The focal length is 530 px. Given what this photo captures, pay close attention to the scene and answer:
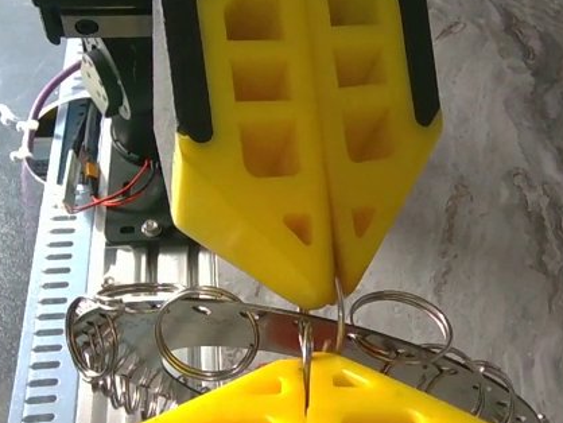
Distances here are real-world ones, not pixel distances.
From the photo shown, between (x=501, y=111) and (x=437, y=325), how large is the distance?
9.40 inches

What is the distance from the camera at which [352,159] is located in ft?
0.334

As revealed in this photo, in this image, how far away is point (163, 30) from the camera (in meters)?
0.087

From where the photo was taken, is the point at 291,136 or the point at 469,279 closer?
the point at 291,136

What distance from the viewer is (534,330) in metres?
0.395

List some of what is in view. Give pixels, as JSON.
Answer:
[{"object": "thin silver metal keyring", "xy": [305, 333]}]

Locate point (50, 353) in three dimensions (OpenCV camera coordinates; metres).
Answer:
(-0.153, 0.094, 0.358)

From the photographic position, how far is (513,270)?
0.419 metres

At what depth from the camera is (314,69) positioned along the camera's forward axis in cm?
9.3

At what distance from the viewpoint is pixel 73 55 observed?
19.05 inches

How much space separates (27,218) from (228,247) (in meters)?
0.352

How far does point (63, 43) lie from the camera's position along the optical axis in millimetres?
492

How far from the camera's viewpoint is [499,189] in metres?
0.457

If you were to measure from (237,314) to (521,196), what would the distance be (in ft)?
1.324

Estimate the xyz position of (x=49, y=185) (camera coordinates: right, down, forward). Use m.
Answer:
(-0.183, -0.021, 0.418)

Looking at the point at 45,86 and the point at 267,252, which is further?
the point at 45,86

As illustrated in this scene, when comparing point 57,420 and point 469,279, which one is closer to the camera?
point 57,420

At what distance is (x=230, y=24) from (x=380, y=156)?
0.037 meters
